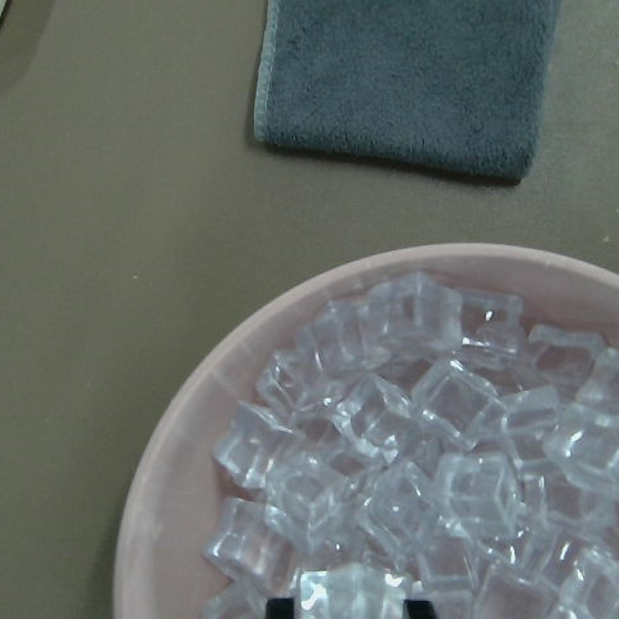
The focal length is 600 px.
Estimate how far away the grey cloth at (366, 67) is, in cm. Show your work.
Real size ~ 12.1 cm
Edge pixels: (262, 54), (542, 90)
Size in the image = sqrt((542 - 262)**2 + (90 - 54)**2) = 282 px
Distance from the camera = focal length * real size / size in the image = 600 * 12.1 / 282 = 25.7 cm
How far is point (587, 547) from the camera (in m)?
0.202
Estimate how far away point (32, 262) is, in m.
0.278
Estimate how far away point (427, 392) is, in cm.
21.5
